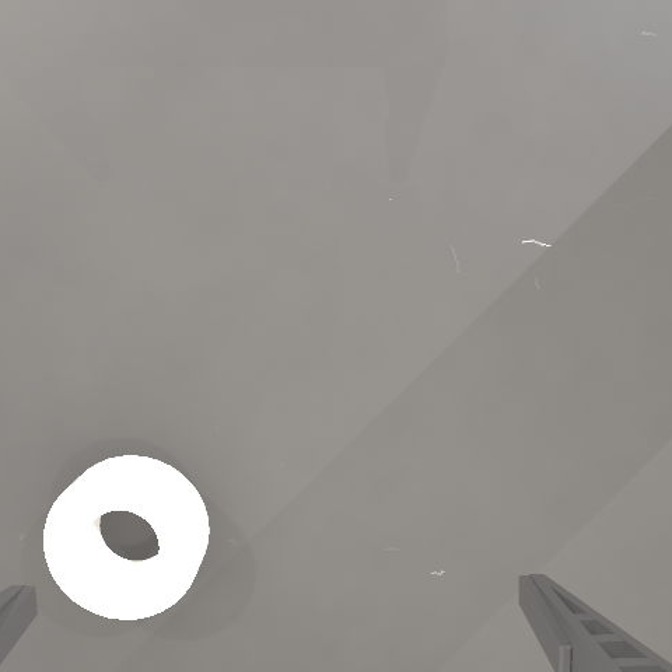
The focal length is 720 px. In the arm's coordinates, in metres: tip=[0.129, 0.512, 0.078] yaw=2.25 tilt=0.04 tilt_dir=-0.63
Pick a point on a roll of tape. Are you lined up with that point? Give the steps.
Roll of tape: at (105, 569)
Spot straight below the gripper: (315, 393)
Gap right in the image ≈ -0.092 m
Gap up in the image ≈ -0.072 m
Image right, in the arm's axes = (cos(yaw), sin(yaw)) = (cos(2.25), sin(2.25)) = (-0.628, 0.778)
Image up, in the arm's axes = (-sin(yaw), cos(yaw)) = (-0.778, -0.628)
Move = gap right · image right + gap up · image up = -0.092 · (-0.628, 0.778) + (-0.072) · (-0.778, -0.628) = (0.114, -0.026) m
Goal = tip + move = (0.129, 0.512) + (0.114, -0.026) = (0.243, 0.486) m
Distance to move = √(0.114² + (-0.026)²) = 0.117 m
Lined up (within 0.02 m)? 0.117 ≥ 0.02, so no
